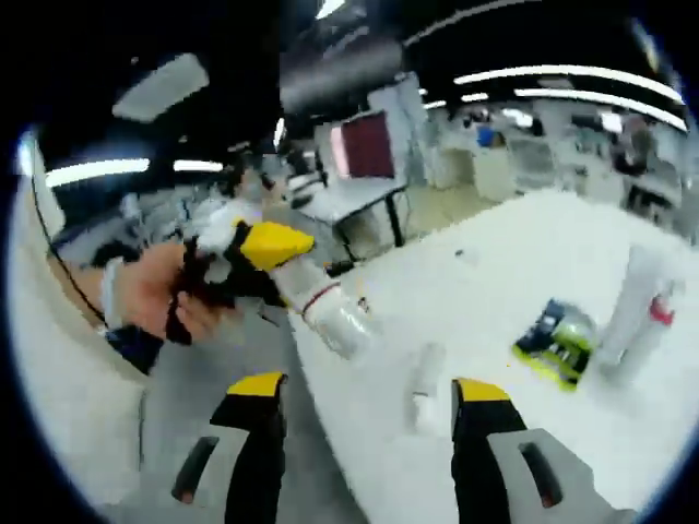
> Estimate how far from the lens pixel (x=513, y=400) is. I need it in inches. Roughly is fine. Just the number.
8
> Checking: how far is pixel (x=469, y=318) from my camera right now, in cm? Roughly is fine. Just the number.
34
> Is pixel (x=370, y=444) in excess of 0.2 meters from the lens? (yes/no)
Yes.
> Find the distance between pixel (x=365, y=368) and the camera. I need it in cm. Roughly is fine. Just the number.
39
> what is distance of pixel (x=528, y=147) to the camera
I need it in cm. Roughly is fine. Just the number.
141
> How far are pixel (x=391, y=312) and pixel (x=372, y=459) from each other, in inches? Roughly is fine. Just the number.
12
